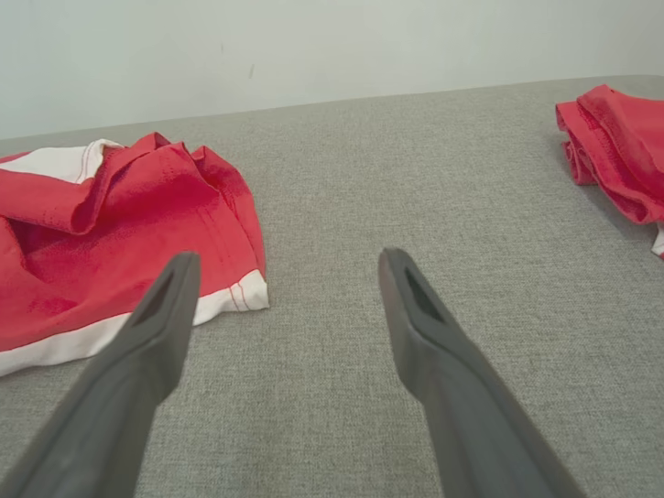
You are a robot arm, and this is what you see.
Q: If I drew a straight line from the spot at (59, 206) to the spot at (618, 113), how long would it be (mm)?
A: About 319mm.
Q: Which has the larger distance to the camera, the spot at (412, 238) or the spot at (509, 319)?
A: The spot at (412, 238).
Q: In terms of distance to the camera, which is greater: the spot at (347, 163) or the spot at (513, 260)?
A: The spot at (347, 163).
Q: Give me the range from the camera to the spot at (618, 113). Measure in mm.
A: About 262mm.
